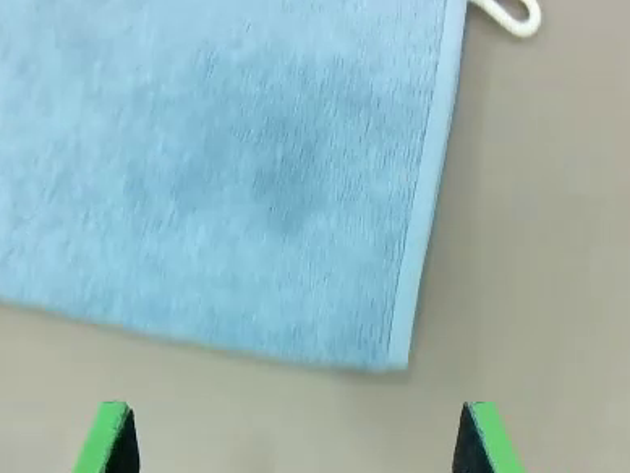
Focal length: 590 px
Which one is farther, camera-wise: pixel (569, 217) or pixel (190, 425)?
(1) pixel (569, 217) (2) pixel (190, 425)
2
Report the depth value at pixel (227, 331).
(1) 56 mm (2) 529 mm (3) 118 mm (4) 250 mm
4
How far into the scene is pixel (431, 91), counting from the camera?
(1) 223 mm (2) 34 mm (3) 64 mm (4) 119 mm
1
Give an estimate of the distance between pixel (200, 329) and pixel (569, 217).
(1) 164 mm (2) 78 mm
1
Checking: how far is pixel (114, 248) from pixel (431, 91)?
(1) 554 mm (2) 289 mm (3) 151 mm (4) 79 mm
3
